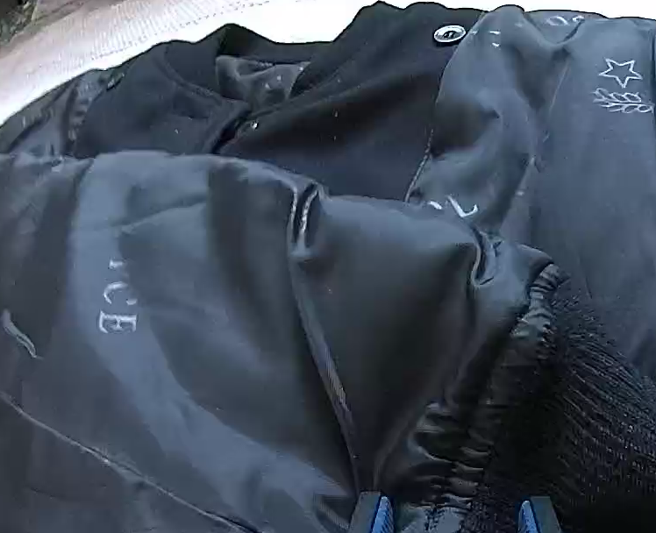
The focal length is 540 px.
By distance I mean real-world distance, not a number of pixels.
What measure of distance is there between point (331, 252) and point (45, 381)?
0.291 feet

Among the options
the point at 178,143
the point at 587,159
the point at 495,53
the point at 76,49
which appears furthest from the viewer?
the point at 76,49

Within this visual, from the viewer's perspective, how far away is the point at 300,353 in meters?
0.125

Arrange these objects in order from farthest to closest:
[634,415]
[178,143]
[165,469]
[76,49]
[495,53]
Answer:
[76,49] → [178,143] → [495,53] → [165,469] → [634,415]

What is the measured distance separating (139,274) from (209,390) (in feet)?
0.141

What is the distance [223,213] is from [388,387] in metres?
0.070

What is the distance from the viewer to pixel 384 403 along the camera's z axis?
11.1cm

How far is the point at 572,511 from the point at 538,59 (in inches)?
6.63

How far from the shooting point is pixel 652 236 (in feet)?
0.400

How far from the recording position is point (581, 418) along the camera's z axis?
9.4 cm

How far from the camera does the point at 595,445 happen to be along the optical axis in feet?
0.303

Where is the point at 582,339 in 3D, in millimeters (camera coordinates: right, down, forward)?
(49, 13, 97)

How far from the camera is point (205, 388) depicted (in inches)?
5.08

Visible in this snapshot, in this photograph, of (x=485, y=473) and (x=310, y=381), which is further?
(x=310, y=381)

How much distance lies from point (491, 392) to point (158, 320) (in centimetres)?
8.8

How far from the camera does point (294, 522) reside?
107mm

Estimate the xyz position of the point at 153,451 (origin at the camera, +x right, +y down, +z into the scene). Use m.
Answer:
(-0.043, 0.041, 0.121)

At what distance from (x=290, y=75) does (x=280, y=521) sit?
0.797 feet

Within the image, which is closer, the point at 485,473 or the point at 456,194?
the point at 485,473

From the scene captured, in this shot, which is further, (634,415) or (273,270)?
(273,270)

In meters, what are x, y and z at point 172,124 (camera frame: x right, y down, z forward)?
(-0.080, -0.073, 0.264)

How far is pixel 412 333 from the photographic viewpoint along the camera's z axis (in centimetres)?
10.9

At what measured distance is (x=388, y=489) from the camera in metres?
0.107
